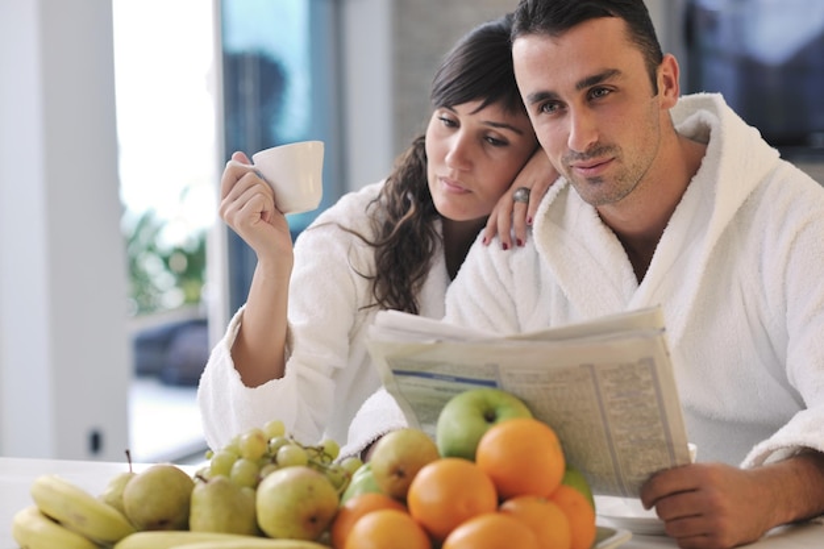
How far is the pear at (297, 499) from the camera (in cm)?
142.8
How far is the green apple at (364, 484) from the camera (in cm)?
148.6
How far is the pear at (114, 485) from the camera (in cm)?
154.1
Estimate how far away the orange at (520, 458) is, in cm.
142.5
